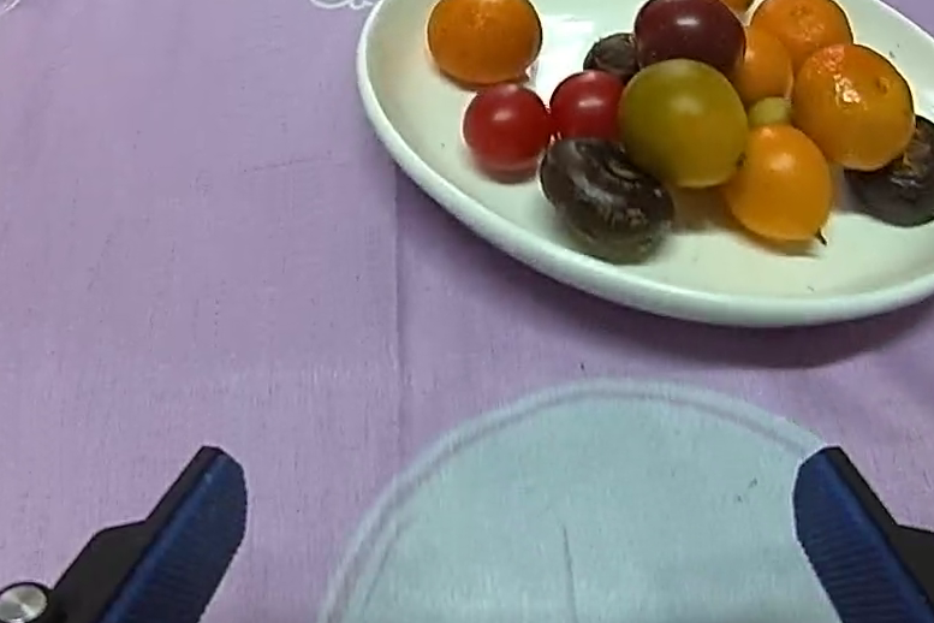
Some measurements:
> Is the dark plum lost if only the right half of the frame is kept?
No.
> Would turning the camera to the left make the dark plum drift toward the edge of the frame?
Yes.
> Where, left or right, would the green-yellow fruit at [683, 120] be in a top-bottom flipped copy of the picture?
Right.
